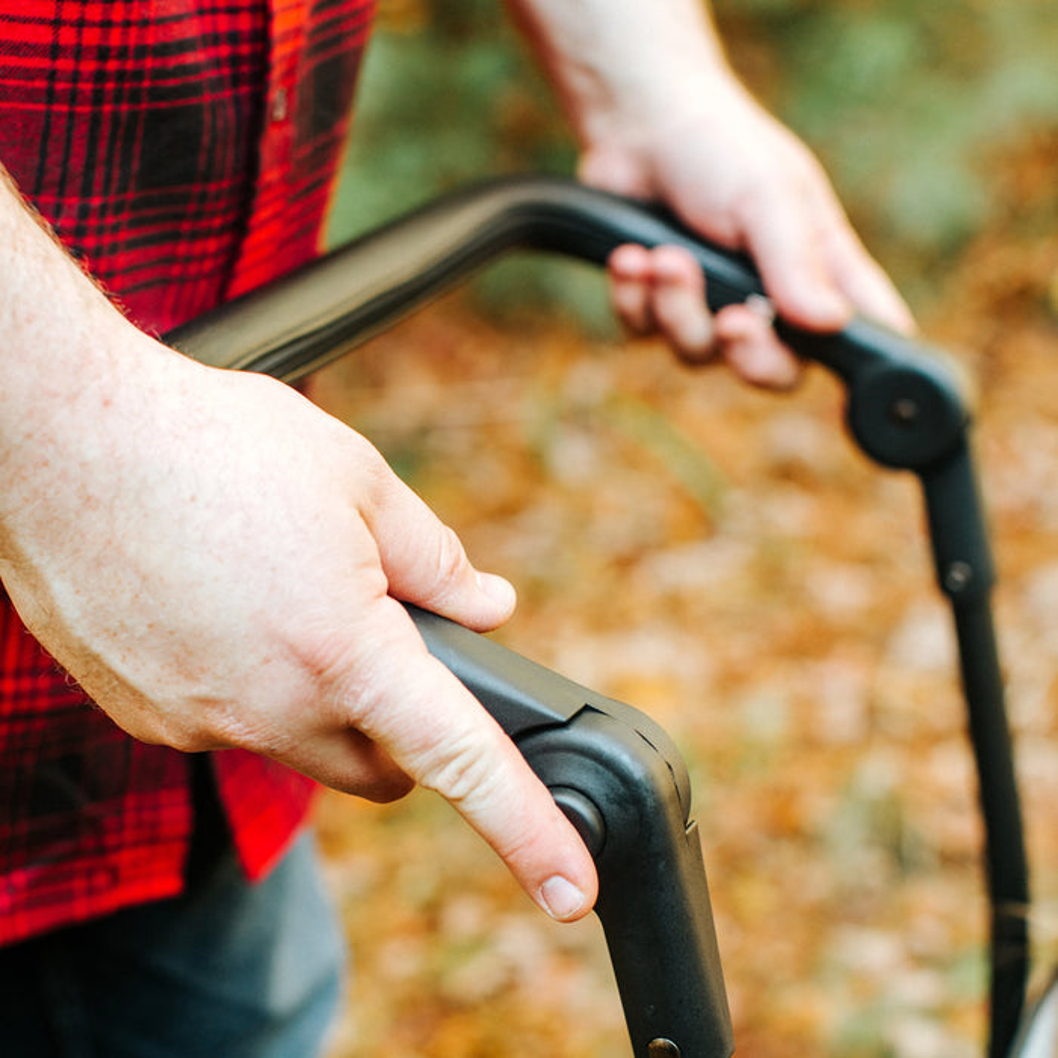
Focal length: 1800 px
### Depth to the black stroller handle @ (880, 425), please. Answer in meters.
0.719 meters.

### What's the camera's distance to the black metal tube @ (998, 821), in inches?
30.1 inches.

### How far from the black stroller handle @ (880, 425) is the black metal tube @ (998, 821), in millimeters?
182 millimeters.

